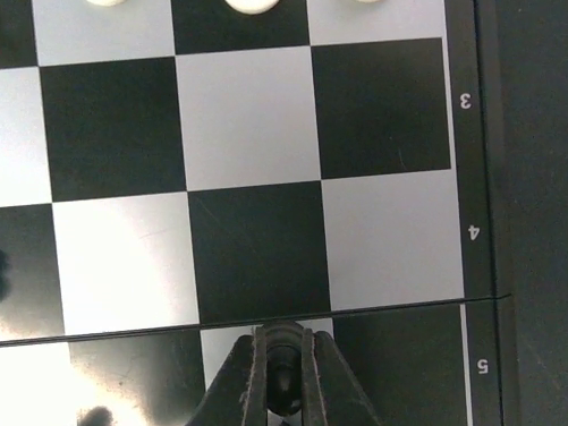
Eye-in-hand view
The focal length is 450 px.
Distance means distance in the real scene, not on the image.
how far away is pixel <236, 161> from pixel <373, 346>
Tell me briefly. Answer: It comes to 5.5cm.
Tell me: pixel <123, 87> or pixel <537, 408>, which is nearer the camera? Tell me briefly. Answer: It looks like pixel <123, 87> is nearer.
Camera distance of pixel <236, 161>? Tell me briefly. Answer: I'd estimate 10.4cm.
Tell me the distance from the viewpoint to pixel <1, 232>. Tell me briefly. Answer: Approximately 10.1cm.
